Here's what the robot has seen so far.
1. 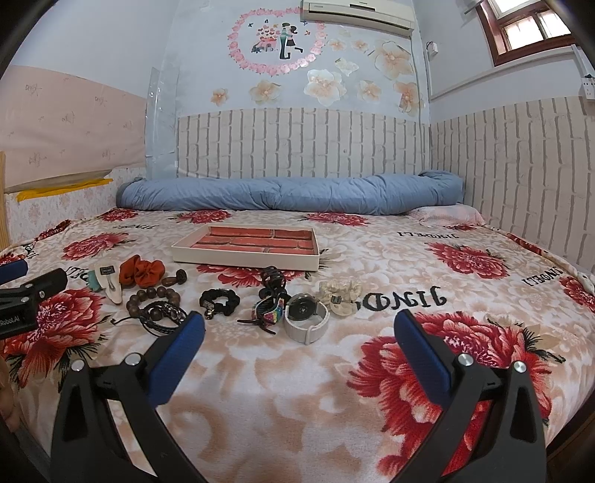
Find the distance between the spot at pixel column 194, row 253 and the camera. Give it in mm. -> 462 mm
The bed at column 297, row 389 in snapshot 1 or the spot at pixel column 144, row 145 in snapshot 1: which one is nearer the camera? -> the bed at column 297, row 389 in snapshot 1
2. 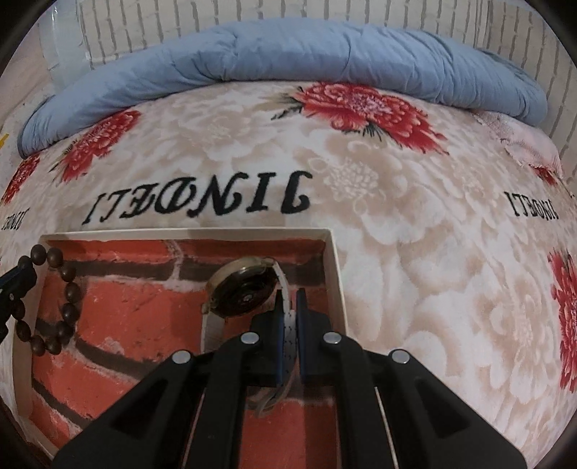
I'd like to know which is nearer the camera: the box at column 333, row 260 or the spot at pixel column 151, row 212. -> the box at column 333, row 260
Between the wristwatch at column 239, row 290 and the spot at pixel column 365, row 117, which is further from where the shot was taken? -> the spot at pixel column 365, row 117
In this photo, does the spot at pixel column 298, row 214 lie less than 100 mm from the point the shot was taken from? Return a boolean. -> false
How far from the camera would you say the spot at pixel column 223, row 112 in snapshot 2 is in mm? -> 311 mm
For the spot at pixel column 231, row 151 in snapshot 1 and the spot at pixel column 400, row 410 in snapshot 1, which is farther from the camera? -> the spot at pixel column 231, row 151 in snapshot 1
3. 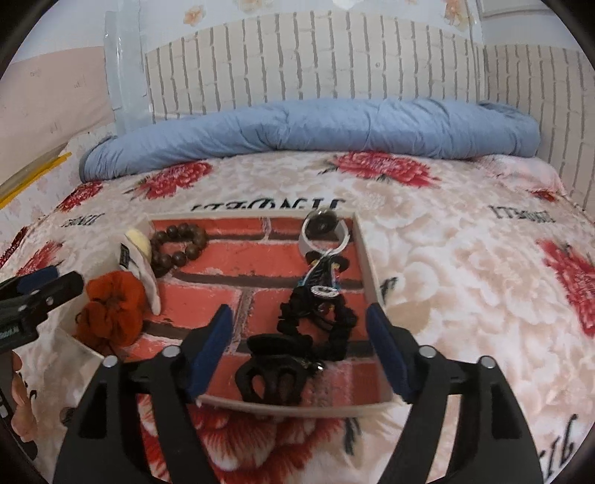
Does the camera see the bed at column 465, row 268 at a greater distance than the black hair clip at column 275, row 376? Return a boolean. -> true
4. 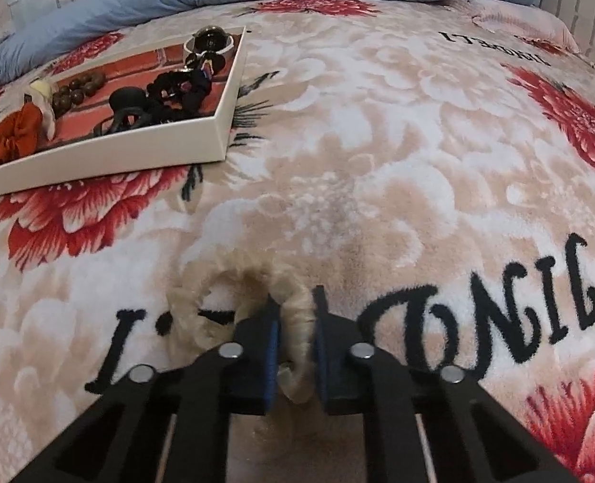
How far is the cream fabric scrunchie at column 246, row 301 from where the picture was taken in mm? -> 130 mm
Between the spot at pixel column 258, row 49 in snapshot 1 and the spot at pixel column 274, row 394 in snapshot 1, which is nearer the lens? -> the spot at pixel column 274, row 394 in snapshot 1
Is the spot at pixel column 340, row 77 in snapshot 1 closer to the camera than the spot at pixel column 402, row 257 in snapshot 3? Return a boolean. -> false
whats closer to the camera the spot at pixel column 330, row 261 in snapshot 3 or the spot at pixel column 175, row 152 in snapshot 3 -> the spot at pixel column 330, row 261 in snapshot 3
